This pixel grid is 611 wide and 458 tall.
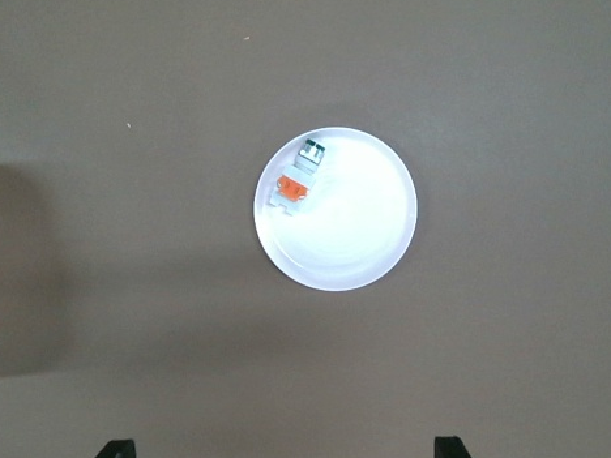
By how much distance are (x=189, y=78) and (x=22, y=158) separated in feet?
0.721

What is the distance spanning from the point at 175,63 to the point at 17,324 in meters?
0.369

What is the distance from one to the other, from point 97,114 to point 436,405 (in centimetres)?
52.9

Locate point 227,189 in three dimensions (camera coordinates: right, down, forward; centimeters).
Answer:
(-9.0, -4.5, 59.5)

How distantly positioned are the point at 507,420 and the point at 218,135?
486 millimetres

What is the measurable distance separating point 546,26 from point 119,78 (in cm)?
48.2

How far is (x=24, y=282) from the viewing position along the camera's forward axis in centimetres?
61.6

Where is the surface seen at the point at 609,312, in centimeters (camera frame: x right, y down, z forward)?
(36.0, 9.9, 58.0)

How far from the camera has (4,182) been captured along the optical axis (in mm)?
609

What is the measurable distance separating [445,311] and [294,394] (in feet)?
0.687

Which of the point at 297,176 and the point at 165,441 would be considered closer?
the point at 297,176

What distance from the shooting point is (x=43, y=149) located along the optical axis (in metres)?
0.604

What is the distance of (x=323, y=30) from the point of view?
1.896ft

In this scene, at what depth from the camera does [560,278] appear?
0.581 metres

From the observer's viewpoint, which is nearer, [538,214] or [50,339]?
[538,214]

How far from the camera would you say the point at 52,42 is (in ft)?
1.951

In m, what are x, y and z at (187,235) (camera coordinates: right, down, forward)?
(-0.139, 0.009, 0.601)

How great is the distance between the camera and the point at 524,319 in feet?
1.923

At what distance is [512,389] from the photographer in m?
0.592

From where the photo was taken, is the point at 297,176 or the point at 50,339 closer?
the point at 297,176

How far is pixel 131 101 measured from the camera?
0.594 m
